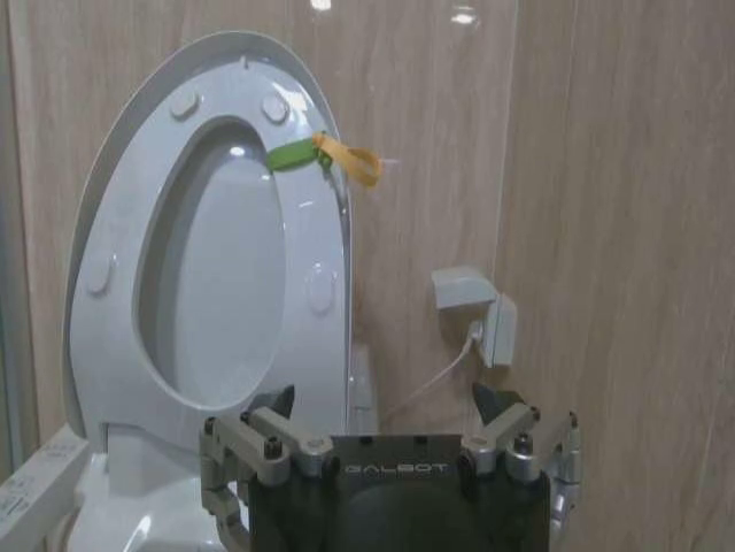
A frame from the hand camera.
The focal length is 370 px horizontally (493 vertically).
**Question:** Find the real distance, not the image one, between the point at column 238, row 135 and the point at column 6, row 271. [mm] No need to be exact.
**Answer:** 702

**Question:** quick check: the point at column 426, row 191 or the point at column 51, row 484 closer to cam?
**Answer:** point at column 51, row 484

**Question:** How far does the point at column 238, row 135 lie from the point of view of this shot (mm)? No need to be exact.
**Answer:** 542

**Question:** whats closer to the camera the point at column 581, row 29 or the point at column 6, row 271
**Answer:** point at column 581, row 29

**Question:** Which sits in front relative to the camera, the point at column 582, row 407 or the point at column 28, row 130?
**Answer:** point at column 582, row 407

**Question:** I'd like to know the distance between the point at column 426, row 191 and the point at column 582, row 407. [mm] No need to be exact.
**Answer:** 462

